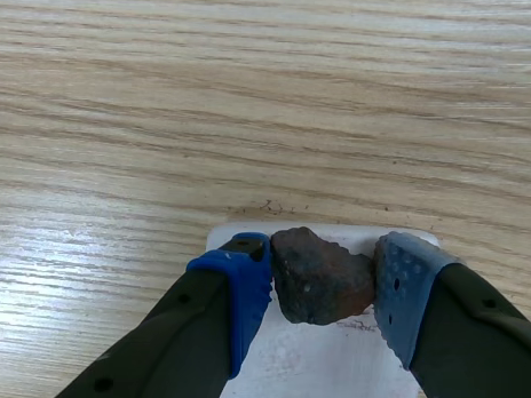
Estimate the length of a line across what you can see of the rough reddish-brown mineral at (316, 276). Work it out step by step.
True size ~ 2.9 cm
Edge pixels: (274, 276), (373, 276)
Apparent size = 373 - 274 = 99 px
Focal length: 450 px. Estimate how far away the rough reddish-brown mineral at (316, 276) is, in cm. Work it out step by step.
Depth = focal length * true size / apparent size = 450 * 2.9 / 99 = 13.2 cm
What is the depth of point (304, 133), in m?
0.115
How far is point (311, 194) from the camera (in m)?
0.121
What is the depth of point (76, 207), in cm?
13.2
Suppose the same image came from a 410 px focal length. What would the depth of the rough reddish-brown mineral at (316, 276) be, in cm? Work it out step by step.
Depth = focal length * true size / apparent size = 410 * 2.9 / 99 = 12.0 cm
